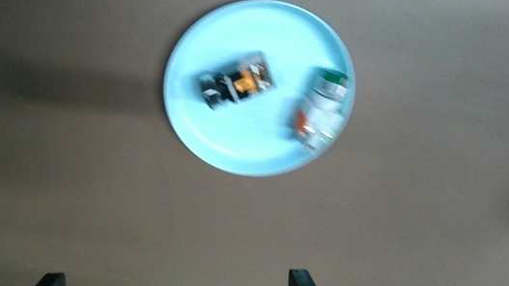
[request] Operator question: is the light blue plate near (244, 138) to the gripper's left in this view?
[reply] no
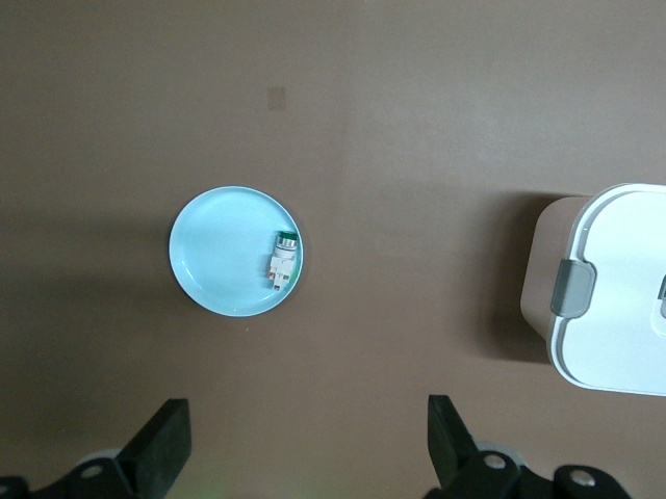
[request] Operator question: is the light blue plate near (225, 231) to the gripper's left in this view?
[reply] yes
